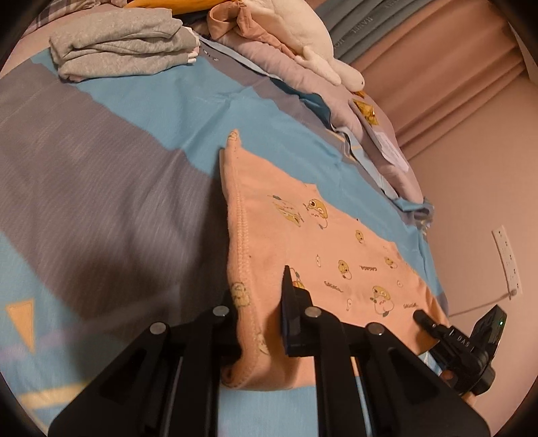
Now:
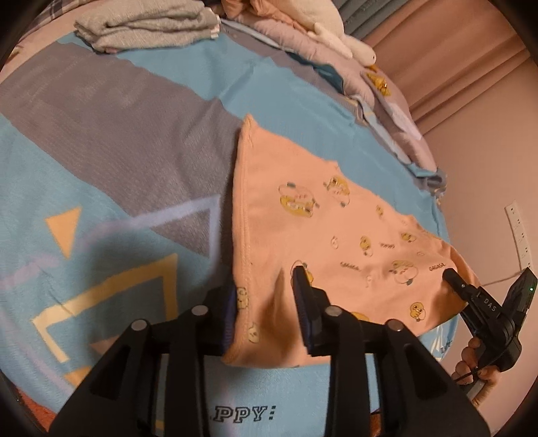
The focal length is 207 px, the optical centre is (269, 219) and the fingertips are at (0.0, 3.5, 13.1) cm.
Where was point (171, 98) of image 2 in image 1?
[128, 151]
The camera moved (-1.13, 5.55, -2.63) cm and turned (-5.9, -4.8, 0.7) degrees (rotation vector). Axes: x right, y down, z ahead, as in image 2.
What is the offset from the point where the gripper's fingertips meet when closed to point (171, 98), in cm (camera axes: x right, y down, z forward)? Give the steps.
Match in image 1: (128, 151)
Lens distortion: too large to triangulate
Depth by eye ~ 17.7 cm
Right of the camera ~ -10.6 cm
Down from the camera ~ -13.1 cm
From the fingertips = (right, down, depth) - fingertips = (-10.6, -13.1, 17.7) - (0.0, 3.5, 13.1) = (-10.6, -16.6, 4.6) cm
Would the fingertips close on that exact spot? no
